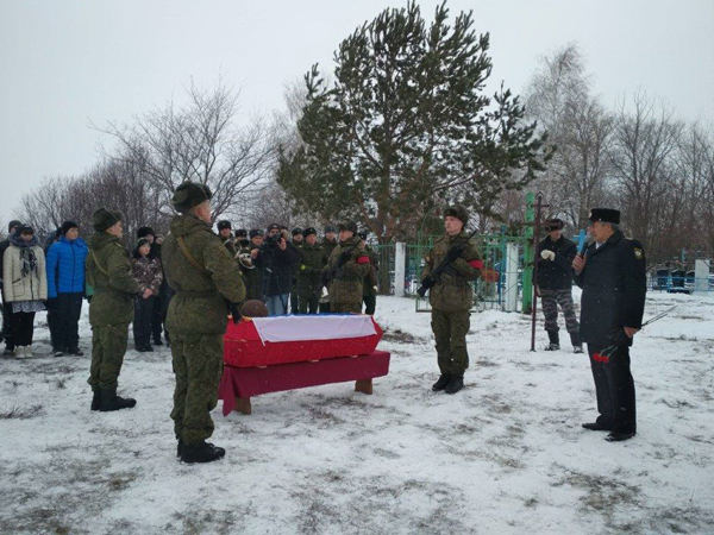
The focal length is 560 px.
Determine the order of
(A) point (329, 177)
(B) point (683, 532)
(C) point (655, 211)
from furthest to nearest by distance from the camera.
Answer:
(C) point (655, 211) → (A) point (329, 177) → (B) point (683, 532)

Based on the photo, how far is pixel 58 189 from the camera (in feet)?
125

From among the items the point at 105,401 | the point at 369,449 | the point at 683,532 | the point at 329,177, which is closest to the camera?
the point at 683,532

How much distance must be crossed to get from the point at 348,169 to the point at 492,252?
15.4 feet

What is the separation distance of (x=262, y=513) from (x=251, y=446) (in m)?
1.05

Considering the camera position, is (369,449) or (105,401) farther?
(105,401)

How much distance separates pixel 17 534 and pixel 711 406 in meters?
5.61

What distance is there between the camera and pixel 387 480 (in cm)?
346

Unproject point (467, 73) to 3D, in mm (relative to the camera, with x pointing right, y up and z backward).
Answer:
(3071, 5429, -15531)

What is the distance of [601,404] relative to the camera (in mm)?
4508

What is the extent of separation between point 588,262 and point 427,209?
11.9 meters

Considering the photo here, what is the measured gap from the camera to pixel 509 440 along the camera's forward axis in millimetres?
4281

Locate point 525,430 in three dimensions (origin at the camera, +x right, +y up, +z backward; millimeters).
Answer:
(1365, -1326, -4512)

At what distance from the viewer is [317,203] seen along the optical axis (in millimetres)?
16281

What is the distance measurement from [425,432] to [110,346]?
2.82 metres

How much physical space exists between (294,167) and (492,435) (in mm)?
13449

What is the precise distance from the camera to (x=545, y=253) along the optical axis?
7.82 metres

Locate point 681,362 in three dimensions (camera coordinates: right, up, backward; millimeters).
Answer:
(4242, -1238, -7281)

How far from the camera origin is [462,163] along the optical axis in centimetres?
1619

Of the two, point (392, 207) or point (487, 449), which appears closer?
point (487, 449)

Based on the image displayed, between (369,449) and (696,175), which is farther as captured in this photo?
(696,175)

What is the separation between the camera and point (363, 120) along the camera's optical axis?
16.1 meters

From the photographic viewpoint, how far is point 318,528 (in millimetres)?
2852
